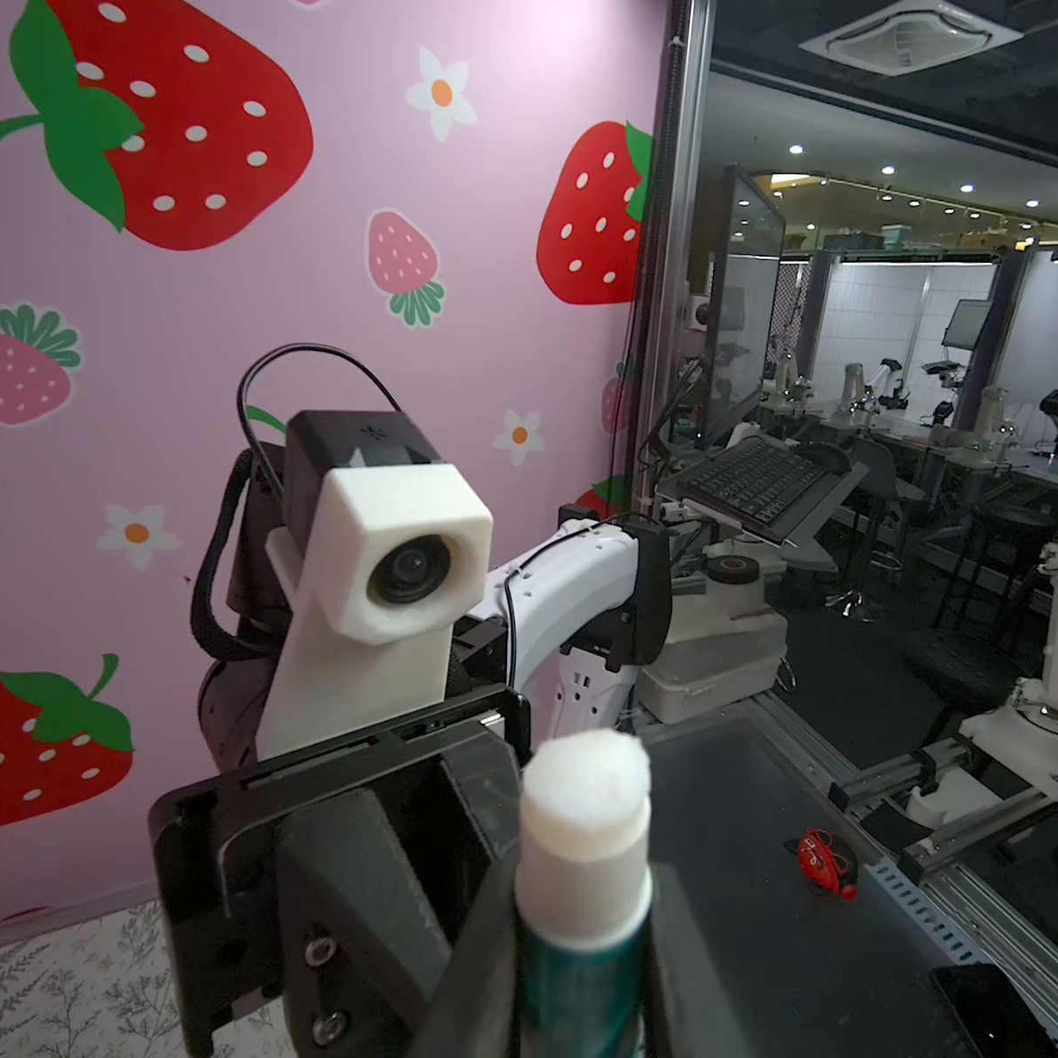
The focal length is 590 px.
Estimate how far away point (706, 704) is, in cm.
93.4
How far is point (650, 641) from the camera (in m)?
0.501
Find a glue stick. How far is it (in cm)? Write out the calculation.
Location: (591, 887)
Endpoints: (515, 895), (651, 893)
Apparent size = √((651 - 515)² + (895 - 893)²) = 136 px
Real size ≈ 1.5 cm
Depth = focal length × real size / apparent size = 590 × 1.5 / 136 = 6.5 cm
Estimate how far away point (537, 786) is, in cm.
6.8
